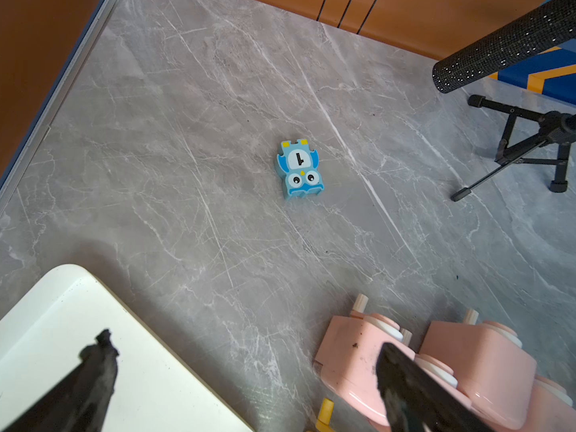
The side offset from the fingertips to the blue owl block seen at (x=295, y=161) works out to 5.8 cm to the right.
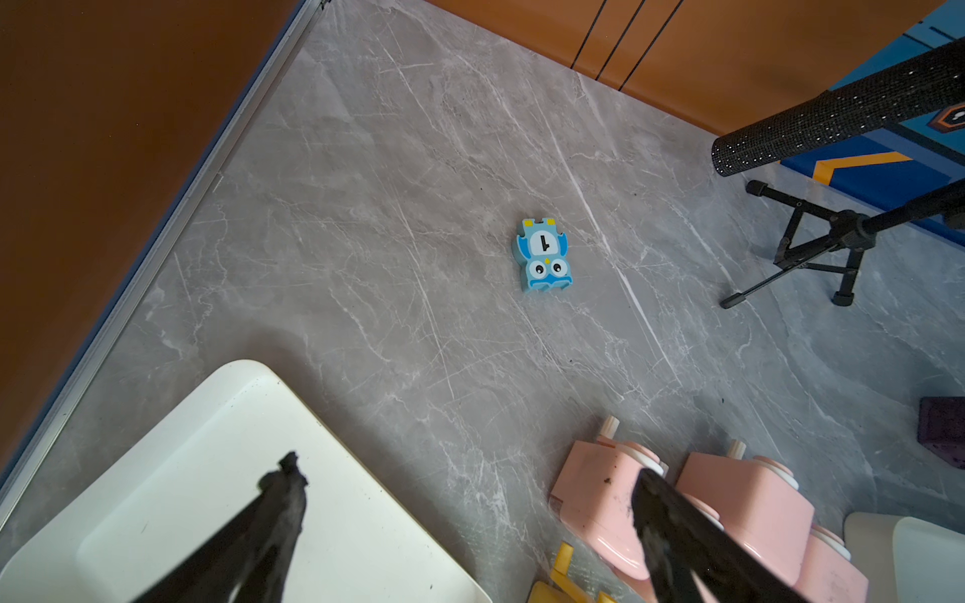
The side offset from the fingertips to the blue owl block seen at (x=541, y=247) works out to 6.8 cm to the right.
